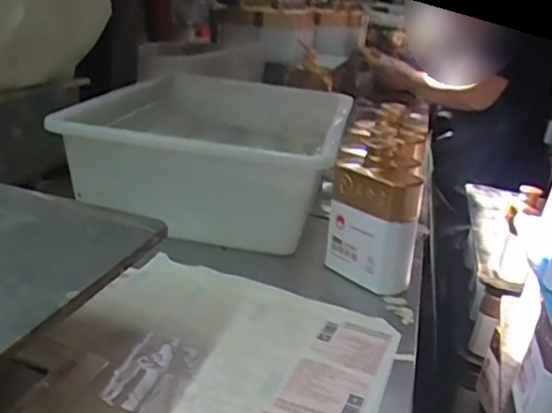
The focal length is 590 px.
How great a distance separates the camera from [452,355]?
129.5cm

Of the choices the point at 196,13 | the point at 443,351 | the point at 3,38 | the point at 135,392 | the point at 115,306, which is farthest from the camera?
the point at 196,13

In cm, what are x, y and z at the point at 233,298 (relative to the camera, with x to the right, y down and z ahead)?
(-4.8, 10.3, 66.3)

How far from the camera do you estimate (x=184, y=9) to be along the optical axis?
5.391 feet

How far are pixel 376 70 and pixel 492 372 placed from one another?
1.36 meters

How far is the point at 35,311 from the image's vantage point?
36.6 cm

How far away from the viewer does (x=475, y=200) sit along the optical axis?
1827 millimetres

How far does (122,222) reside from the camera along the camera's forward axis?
1.688 feet

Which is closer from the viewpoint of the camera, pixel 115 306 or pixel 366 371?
pixel 366 371

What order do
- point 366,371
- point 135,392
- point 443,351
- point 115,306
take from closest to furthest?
point 135,392, point 366,371, point 115,306, point 443,351

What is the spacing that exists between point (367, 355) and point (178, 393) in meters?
0.19

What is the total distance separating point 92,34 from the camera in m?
0.91

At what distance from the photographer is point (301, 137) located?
1199 millimetres

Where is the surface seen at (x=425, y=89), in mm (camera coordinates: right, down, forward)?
(610, -476, 2398)

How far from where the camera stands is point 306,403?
501 millimetres

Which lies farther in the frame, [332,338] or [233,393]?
[332,338]

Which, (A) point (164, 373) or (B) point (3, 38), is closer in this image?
(A) point (164, 373)

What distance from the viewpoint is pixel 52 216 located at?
0.50 metres

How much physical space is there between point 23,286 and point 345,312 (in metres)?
0.36

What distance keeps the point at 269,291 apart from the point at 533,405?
0.35 metres

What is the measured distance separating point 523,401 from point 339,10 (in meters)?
1.50

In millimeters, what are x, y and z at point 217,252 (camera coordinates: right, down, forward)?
(-77, 59, 769)

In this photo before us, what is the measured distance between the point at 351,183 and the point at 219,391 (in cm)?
30.0
